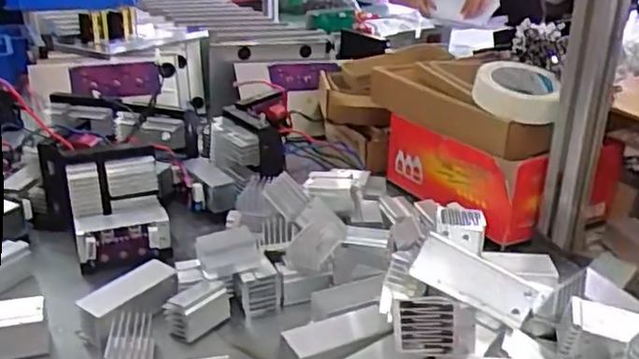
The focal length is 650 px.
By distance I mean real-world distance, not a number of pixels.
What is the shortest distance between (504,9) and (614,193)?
4.389 feet

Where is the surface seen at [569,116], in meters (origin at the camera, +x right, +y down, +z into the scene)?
(0.284, -0.072, 0.737)

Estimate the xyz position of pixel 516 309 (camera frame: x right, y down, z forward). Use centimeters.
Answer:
(15.7, 10.4, 51.7)

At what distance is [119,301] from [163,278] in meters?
0.056

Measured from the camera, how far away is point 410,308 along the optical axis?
0.477m

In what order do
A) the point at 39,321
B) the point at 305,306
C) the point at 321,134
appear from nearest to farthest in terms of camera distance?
the point at 39,321, the point at 305,306, the point at 321,134

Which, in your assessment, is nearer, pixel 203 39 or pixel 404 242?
pixel 404 242

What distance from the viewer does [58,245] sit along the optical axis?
2.555ft

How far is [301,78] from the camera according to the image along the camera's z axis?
115.1cm

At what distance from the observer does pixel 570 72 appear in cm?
72.3

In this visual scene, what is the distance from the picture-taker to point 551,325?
56.0 centimetres

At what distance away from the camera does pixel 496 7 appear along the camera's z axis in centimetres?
206.1

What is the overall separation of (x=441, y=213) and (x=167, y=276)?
11.24 inches

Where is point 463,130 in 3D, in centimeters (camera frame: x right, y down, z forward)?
(18.3, -6.2, 82.4)

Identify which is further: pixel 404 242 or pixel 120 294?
pixel 404 242

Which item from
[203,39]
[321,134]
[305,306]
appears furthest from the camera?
[203,39]

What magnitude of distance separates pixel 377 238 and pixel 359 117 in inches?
12.01

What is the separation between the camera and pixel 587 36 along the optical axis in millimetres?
695

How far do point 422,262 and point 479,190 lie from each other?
0.307 meters

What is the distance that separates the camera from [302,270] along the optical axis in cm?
67.5

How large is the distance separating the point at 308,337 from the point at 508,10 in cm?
171.0

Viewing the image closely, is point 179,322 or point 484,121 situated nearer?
point 179,322

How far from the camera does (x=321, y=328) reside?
58.5 centimetres
